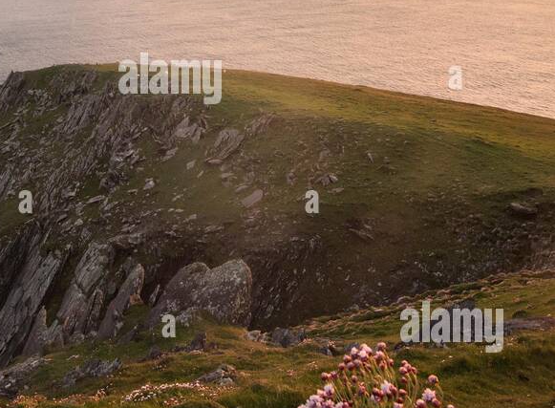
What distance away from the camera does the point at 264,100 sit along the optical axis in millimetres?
49915

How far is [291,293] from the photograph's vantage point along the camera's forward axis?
112 feet

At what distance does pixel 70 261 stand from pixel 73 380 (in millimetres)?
19422

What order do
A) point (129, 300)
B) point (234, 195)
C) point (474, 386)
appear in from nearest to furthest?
point (474, 386), point (129, 300), point (234, 195)

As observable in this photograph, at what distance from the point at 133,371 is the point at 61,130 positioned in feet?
122

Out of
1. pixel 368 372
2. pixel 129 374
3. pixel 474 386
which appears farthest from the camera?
pixel 129 374

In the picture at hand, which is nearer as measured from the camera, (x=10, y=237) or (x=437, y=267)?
(x=437, y=267)

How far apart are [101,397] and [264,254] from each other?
733 inches

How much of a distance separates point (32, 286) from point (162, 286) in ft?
36.5

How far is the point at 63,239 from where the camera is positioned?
42067 mm

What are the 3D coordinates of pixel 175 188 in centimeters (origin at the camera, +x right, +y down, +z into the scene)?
(-670, -99, 4261)

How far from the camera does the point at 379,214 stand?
3690cm

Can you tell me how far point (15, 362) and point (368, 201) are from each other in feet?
66.3

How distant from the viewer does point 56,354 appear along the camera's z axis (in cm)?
2708

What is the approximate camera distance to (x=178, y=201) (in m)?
41.2

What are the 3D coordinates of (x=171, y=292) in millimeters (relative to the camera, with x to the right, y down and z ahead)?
(-4854, 3986, 30034)

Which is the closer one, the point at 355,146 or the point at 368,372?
the point at 368,372

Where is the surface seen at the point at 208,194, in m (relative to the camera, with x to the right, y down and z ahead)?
(-4.32, -0.60, 40.82)

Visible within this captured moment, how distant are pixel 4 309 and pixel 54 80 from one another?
24756mm

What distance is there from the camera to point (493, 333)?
70.6ft

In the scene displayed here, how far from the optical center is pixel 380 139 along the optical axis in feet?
143

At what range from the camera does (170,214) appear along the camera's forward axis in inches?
1568

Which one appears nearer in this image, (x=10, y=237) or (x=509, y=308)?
(x=509, y=308)
